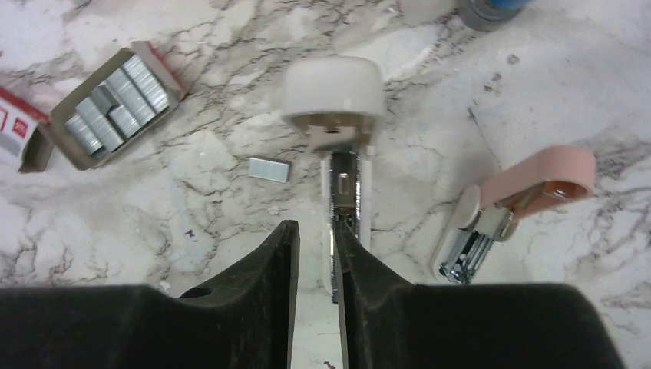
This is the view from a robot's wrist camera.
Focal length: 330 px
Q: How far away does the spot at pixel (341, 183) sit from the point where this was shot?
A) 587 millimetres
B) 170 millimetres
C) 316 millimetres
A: B) 170 millimetres
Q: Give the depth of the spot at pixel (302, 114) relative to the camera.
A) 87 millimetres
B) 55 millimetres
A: A) 87 millimetres
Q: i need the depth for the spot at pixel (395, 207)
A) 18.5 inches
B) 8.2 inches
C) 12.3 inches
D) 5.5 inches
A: B) 8.2 inches
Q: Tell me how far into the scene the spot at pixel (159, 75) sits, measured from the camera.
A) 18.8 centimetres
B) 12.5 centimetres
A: A) 18.8 centimetres
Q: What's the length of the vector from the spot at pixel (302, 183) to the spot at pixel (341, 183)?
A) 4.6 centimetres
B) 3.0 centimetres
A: A) 4.6 centimetres
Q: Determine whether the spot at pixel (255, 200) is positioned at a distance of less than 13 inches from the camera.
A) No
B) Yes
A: B) Yes
